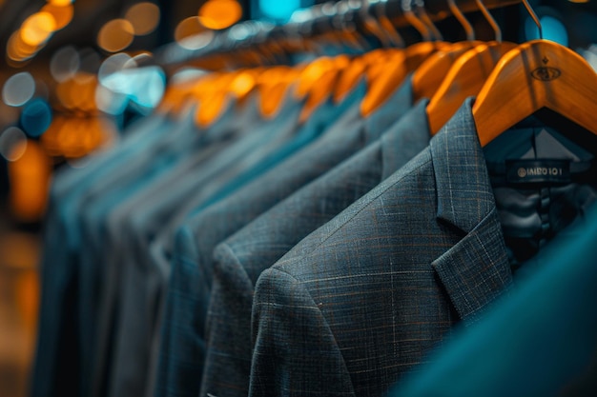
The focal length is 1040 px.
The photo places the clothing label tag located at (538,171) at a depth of 1.19 metres.
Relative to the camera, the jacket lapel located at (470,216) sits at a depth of 1.08 metres.
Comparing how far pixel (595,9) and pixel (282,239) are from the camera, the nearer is pixel (282,239).
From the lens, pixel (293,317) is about 1.02 metres away.
